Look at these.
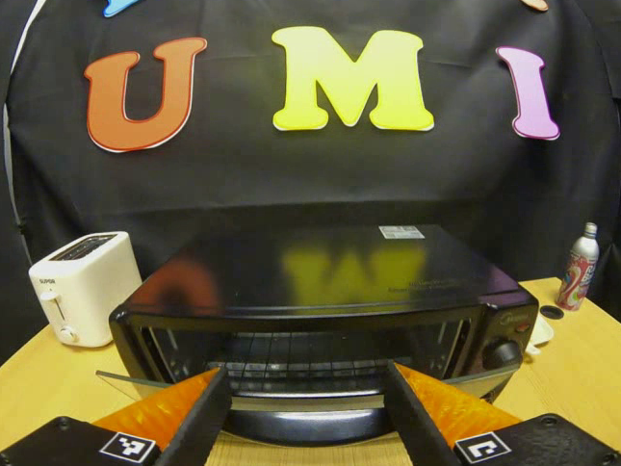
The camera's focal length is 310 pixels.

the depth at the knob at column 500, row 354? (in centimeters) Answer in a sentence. From the lens, the knob at column 500, row 354 is about 17.4 cm away.
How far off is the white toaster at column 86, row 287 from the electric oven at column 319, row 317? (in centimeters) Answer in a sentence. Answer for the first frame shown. From the electric oven at column 319, row 317 to the white toaster at column 86, row 287 it is 36.3 cm.
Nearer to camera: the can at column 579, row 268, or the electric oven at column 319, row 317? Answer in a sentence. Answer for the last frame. Comparing the can at column 579, row 268 with the electric oven at column 319, row 317, the nearer to the camera is the electric oven.
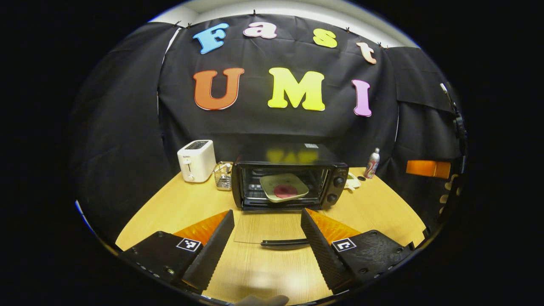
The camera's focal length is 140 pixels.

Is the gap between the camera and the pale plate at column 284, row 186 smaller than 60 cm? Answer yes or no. yes
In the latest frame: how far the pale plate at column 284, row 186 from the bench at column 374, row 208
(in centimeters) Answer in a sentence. Between the pale plate at column 284, row 186 and the bench at column 374, row 208, the distance is 36.7 cm.
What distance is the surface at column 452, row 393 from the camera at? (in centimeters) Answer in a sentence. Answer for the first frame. The surface at column 452, row 393 is at a depth of 10.3 cm.
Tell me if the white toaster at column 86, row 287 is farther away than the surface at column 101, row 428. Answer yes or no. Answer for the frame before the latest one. yes
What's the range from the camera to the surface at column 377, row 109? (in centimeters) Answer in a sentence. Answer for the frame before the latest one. The depth of the surface at column 377, row 109 is 57.8 cm.
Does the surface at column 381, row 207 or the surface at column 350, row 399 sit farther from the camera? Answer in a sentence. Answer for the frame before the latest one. Of the surface at column 381, row 207 and the surface at column 350, row 399, the more remote from the camera is the surface at column 381, row 207.
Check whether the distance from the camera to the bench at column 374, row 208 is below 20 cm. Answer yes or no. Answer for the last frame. no
